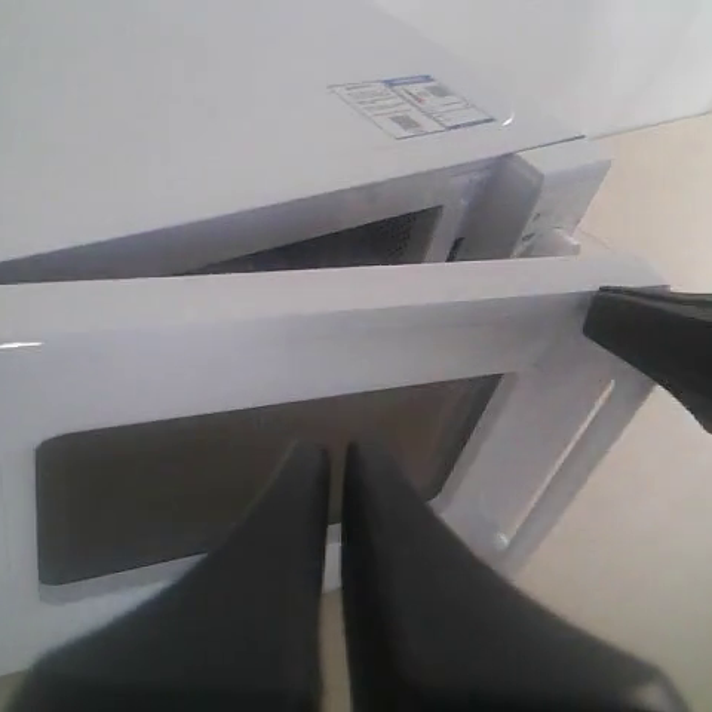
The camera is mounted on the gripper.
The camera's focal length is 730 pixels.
The arm's lateral step to align the jaws with the microwave @ [193, 238] is 67 mm to the left.
The approach-axis offset between the TCP and the microwave @ [193, 238] is 202 mm.
